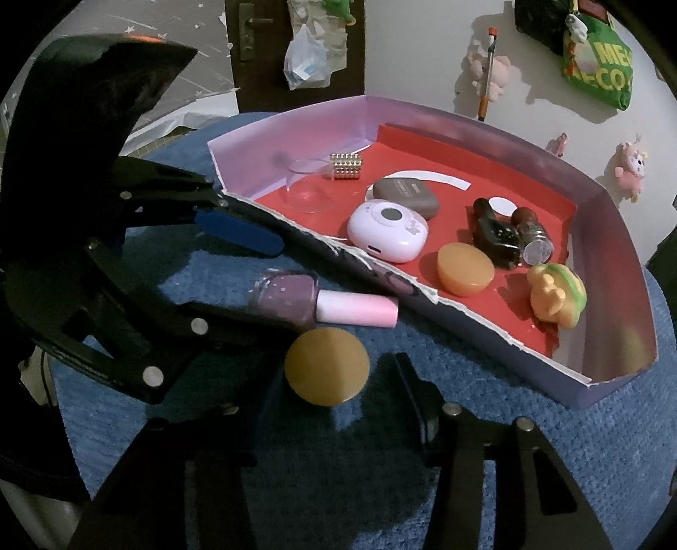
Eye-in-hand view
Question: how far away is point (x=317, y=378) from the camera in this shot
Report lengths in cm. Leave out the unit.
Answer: 10.7

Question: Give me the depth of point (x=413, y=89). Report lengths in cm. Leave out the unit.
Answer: 98.4

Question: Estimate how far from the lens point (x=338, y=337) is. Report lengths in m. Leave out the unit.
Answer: 0.118

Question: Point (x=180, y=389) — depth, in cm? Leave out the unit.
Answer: 11.8

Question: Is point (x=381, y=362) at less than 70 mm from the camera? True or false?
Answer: false

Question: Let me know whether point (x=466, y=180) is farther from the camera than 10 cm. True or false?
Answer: true

